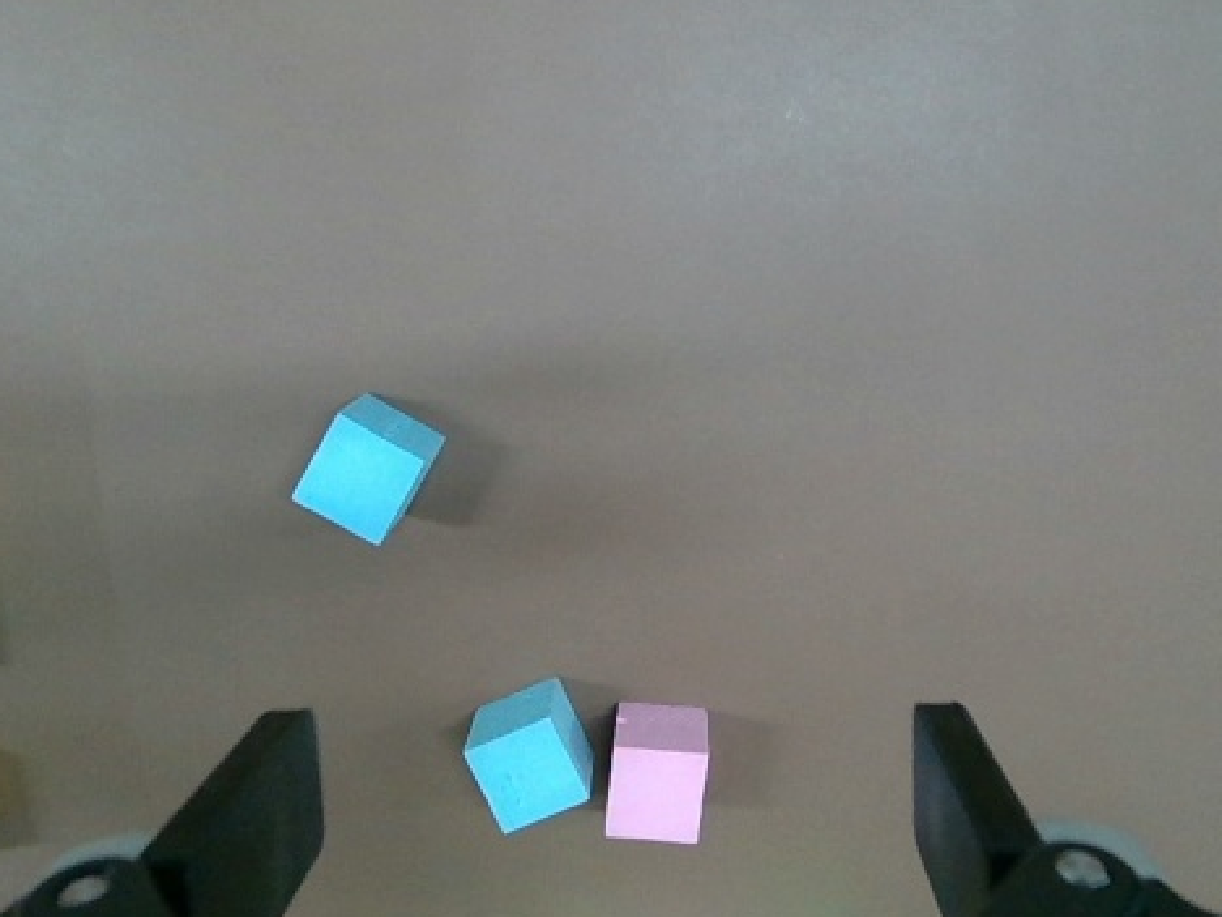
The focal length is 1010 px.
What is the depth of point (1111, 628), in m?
0.672
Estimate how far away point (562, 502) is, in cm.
65.5
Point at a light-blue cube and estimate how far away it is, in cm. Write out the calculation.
Position in the image: (374, 458)
Edges: (335, 524), (400, 411)
Size in the image = √((400 - 335)² + (524 - 411)²) = 130 px
Physical size ≈ 7.7 cm
Distance = focal length · physical size / size in the image = 1010 · 7.7 / 130 = 59.8 cm
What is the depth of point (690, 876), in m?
0.696
